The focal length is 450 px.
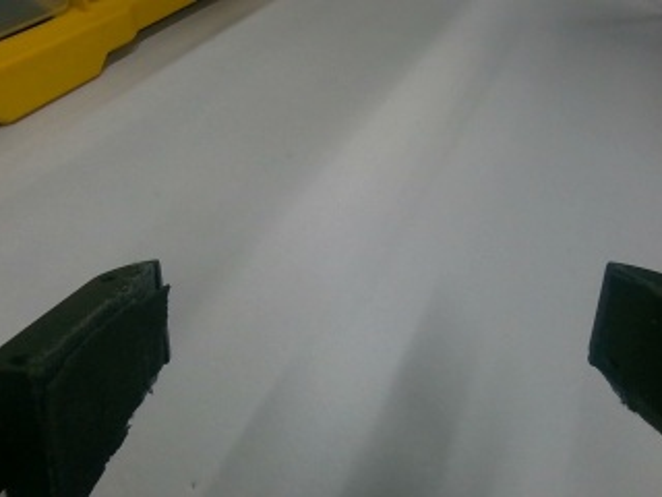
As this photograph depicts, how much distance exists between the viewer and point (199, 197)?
18.4 cm

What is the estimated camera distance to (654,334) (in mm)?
67

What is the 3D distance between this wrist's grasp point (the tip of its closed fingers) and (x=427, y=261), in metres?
0.068

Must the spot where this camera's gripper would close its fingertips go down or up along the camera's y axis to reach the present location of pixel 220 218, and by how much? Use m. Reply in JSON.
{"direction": "up", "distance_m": 0.019}

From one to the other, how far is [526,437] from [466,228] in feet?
0.278

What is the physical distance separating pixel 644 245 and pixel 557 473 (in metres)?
0.117

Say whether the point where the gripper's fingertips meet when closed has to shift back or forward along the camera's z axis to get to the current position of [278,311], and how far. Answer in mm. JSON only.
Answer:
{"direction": "forward", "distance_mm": 43}

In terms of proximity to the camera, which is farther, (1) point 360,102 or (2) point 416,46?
(2) point 416,46

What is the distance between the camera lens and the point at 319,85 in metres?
0.241

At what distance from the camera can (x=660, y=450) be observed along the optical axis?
14.1cm

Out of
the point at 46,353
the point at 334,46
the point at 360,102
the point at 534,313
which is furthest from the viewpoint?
the point at 334,46

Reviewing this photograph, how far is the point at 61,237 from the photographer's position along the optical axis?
16.5 cm

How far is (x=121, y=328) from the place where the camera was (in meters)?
0.073

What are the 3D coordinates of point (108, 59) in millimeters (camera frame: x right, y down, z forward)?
(-116, -99, 234)

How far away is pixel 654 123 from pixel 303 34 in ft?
0.701

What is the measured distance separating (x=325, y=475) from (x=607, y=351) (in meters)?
0.085

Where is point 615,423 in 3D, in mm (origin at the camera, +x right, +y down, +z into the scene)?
(93, 57, 145)

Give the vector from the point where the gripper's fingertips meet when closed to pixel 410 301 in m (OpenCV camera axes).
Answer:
(0.018, 0.012, 0.051)

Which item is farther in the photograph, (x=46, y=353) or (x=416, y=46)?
(x=416, y=46)

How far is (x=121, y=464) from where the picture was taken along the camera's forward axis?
12.3 centimetres

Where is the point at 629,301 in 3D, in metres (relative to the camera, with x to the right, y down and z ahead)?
(0.049, 0.009, 0.072)

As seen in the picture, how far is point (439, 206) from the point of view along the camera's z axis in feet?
0.644

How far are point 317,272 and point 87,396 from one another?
0.355 ft

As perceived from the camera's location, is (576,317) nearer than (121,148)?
Yes

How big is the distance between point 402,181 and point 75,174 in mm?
138

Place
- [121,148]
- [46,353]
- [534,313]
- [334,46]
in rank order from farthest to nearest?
[334,46]
[121,148]
[534,313]
[46,353]

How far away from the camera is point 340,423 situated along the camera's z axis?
0.446 ft
